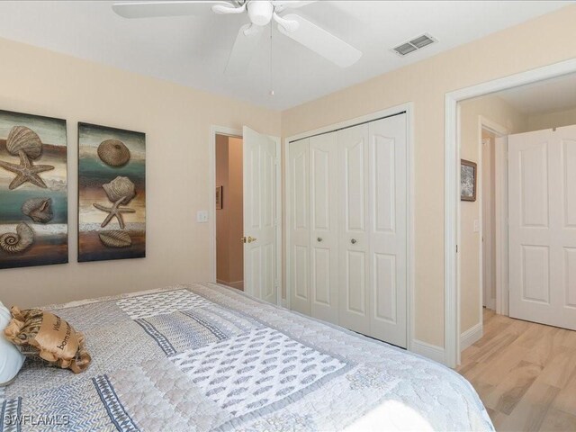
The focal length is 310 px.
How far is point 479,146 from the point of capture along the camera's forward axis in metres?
3.11

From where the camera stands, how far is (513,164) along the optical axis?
356 cm

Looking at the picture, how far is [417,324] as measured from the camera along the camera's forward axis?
259 centimetres

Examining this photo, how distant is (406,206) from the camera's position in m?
2.65

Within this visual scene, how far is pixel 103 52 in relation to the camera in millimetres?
2404

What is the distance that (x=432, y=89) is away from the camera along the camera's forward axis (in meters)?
2.48

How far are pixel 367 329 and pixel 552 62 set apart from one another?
7.99 ft

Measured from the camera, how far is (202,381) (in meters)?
0.96

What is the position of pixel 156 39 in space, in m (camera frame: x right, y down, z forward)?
(-0.93, -1.25, 2.21)

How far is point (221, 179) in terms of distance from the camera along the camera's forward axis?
481cm

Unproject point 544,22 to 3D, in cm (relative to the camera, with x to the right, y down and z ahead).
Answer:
(160, -121, 195)

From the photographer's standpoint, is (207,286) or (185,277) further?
(185,277)

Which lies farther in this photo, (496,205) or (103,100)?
(496,205)

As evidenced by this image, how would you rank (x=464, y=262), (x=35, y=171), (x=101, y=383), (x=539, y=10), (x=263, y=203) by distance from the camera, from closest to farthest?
(x=101, y=383)
(x=539, y=10)
(x=35, y=171)
(x=464, y=262)
(x=263, y=203)

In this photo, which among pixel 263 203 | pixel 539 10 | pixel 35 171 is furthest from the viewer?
pixel 263 203

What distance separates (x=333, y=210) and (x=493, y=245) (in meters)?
2.16

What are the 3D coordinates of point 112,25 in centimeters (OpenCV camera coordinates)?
(-115, -125, 205)

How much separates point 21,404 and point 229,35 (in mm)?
2222

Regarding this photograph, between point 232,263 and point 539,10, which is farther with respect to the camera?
point 232,263

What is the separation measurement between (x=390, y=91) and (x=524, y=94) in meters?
1.68

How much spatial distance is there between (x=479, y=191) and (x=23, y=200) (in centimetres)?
386

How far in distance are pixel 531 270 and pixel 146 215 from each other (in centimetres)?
406

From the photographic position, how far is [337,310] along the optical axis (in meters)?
3.24
